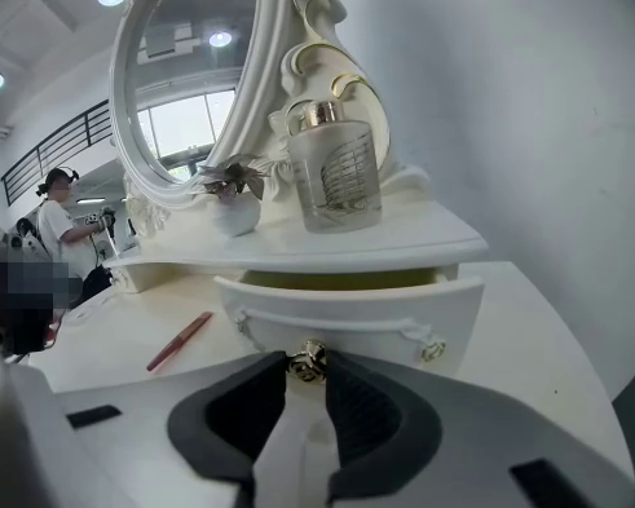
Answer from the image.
(1) Please report how much more distance separates the camera from pixel (145, 256) than from pixel (149, 363). Roughly is fine.
Solution: Approximately 11 cm
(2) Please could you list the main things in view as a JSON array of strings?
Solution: ["gripper", "dressing table", "drawer", "gold knob", "mirror", "glass bottle", "small potted plant", "red pen-like tube", "person", "railing"]
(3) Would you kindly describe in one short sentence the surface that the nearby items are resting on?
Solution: They are resting on a white, ornate dressing table with a mirror.
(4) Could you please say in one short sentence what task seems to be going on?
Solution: The gripper seems to be opening or closing a small drawer by its knob.
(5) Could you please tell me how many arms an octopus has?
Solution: Eight arms
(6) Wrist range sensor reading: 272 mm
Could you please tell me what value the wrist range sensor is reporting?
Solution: 272 mm
(7) depth of pixel (186, 248)
Roughly is fine.
Solution: Approximately 23 cm
